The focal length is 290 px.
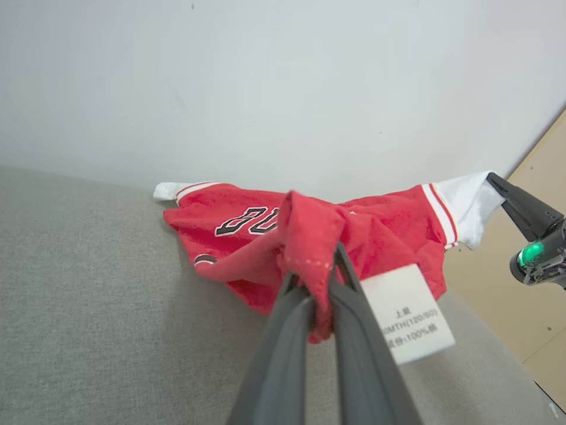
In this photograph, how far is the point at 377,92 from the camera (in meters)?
0.760

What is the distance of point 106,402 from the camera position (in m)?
0.191

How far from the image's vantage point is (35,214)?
0.297 m

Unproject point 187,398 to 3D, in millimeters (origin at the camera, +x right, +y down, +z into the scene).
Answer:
(-67, 130, 212)

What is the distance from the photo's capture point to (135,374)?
211mm

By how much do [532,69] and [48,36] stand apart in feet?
4.572

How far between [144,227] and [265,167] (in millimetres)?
465

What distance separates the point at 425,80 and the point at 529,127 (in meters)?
0.777

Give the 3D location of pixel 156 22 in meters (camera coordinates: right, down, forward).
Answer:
(-0.217, -0.325, 0.500)

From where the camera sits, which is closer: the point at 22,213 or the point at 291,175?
the point at 22,213

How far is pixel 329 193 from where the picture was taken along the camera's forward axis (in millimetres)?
922

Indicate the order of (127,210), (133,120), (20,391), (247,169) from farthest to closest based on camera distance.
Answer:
(247,169)
(133,120)
(127,210)
(20,391)

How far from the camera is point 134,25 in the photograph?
49.2cm

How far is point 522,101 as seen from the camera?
1030 mm

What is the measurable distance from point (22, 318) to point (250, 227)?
0.187m

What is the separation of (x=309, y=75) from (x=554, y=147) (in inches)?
44.55

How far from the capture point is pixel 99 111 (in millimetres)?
553

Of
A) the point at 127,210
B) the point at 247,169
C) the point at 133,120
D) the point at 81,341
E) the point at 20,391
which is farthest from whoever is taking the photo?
the point at 247,169

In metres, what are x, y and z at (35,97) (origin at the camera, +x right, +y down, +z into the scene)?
(-0.415, -0.194, 0.504)

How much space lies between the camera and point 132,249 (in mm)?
305

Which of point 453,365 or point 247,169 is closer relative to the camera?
point 453,365

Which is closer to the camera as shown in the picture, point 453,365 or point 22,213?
point 22,213

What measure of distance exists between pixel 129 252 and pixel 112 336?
0.094 m
